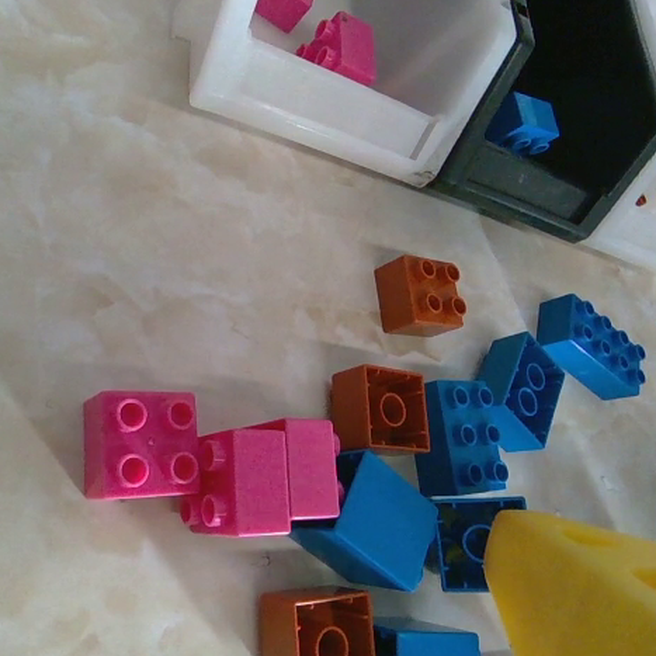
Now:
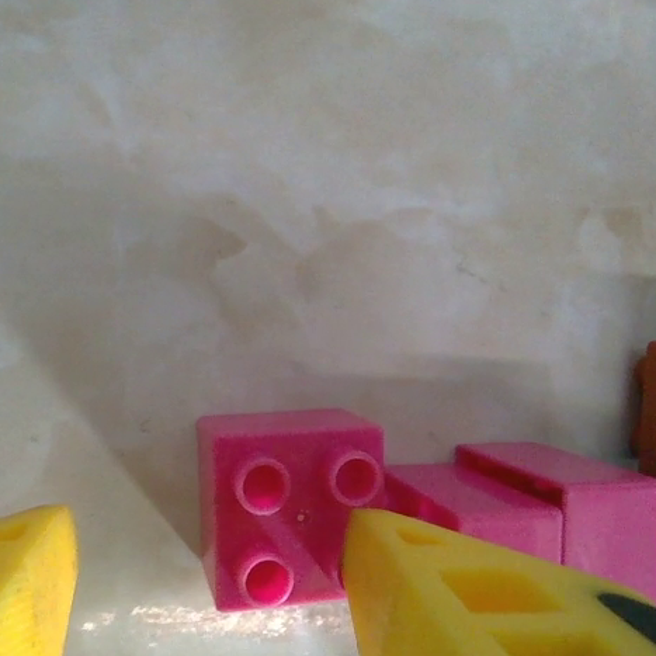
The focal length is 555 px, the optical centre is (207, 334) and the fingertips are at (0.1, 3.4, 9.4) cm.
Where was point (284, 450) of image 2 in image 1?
[143, 398]
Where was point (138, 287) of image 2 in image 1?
[49, 318]
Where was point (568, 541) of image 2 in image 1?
[288, 447]
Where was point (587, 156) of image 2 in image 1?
[294, 278]
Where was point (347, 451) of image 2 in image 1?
[176, 399]
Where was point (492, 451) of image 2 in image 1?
[255, 424]
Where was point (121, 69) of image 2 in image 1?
[46, 201]
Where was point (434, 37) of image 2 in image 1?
[214, 210]
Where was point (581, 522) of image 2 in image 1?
[293, 438]
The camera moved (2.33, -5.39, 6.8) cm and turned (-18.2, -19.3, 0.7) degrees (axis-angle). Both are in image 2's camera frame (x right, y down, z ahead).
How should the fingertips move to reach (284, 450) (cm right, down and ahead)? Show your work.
Match in image 1: (143, 398)
Lens distortion: small
Corrected for the turn = (143, 398) rotated by (18.2, 19.3, -0.7) degrees = (334, 217)
Shift in y = 217 - 450 = -233 px
Pixels from centre = 217 - 334 = -117 px
Depth = (focal length · move down - pixels from centre · move ahead) / shift = (555 · (-5.39) - (-117) · 6.8) / (-233) = (-2991.45 - (-795.6)) / (-233) = -2195.85 / (-233) = 9.4 cm
Right of the camera = (x - centre x) · depth / focal length = (284 - 207) · 9.4 / 555 = 1.3 cm
Down from the camera = (y - centre y) · depth / focal length = (450 - 334) · 9.4 / 555 = 2.0 cm
Offset = (right, down, depth) - fingertips = (1.3, 2.0, 9.4) - (0.1, 3.4, 9.4) = (1.2, -1.4, 0.0) cm
Between the fingers? maybe
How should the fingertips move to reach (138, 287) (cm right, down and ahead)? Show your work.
Match in image 1: (49, 318)
Lens distortion: small
Corrected for the turn = (49, 318) rotated by (18.2, 19.3, -0.7) degrees = (237, 137)
Shift in y = 137 - 287 = -150 px
Pixels from centre = 137 - 334 = -197 px
Depth = (focal length · move down - pixels from centre · move ahead) / shift = (555 · (-5.39) - (-197) · 6.8) / (-150) = (-2991.45 - (-1339.6)) / (-150) = -1651.85 / (-150) = 11.0 cm
Right of the camera = (x - centre x) · depth / focal length = (138 - 207) · 11.0 / 555 = -1.4 cm
Down from the camera = (y - centre y) · depth / focal length = (287 - 334) · 11.0 / 555 = -0.9 cm
Offset = (right, down, depth) - fingertips = (-1.4, -0.9, 11.0) - (0.1, 3.4, 9.4) = (-1.5, -4.3, 1.6) cm
Between the fingers? no
